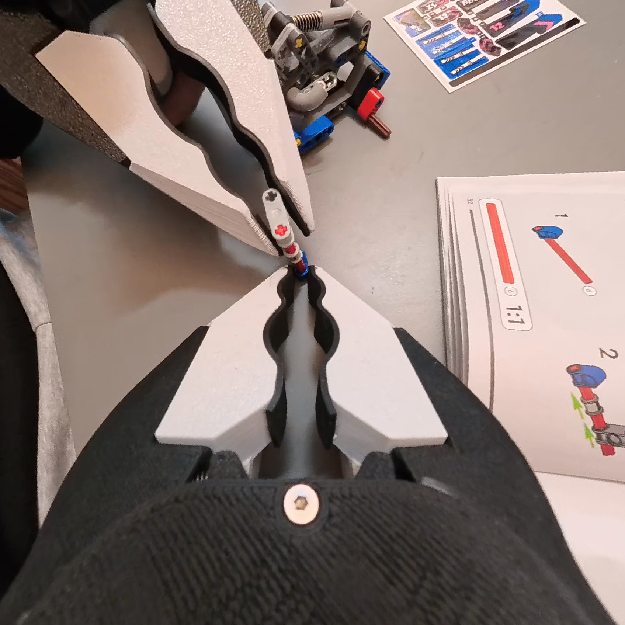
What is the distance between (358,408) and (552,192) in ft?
0.498

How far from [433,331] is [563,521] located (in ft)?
0.253

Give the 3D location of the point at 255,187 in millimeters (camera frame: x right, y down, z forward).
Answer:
(-35, -76, 174)

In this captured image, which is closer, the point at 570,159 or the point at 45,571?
the point at 45,571

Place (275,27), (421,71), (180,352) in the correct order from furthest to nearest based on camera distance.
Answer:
(421,71) → (275,27) → (180,352)

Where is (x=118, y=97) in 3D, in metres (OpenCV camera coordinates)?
(-0.067, -0.074, 0.096)

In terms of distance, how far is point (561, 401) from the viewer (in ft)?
0.361

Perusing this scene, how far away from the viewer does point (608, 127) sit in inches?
6.01

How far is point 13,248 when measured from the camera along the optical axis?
0.790 ft

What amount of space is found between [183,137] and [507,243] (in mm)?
141

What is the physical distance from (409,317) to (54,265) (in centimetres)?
21.6

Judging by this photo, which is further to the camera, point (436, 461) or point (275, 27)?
point (275, 27)

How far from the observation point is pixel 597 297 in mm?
118

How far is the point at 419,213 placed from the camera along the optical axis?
0.156m

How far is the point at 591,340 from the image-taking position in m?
0.112

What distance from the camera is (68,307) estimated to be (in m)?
0.172

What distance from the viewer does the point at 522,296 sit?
4.78 inches

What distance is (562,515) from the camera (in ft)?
0.367

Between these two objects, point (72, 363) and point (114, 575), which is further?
point (72, 363)

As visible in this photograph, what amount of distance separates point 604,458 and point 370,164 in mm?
162

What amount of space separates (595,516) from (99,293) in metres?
0.246

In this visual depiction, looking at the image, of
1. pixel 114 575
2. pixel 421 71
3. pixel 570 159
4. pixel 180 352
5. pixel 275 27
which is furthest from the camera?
pixel 421 71

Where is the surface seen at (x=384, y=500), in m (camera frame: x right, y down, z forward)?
(0.012, 0.031, 0.052)
